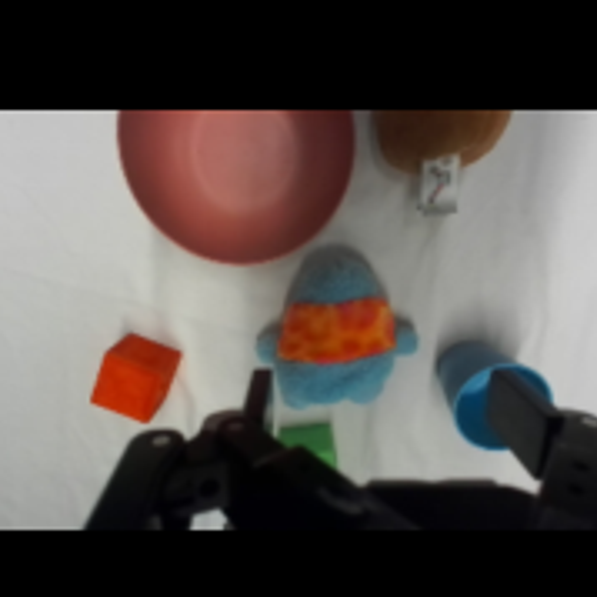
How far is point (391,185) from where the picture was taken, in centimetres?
It's about 36.2 centimetres away.
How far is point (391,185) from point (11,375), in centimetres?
About 42.6 centimetres apart.
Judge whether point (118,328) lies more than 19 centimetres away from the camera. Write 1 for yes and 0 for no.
1
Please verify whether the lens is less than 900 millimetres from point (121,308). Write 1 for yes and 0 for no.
1
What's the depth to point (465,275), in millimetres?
376 millimetres from the camera.
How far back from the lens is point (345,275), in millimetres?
332 millimetres or so.
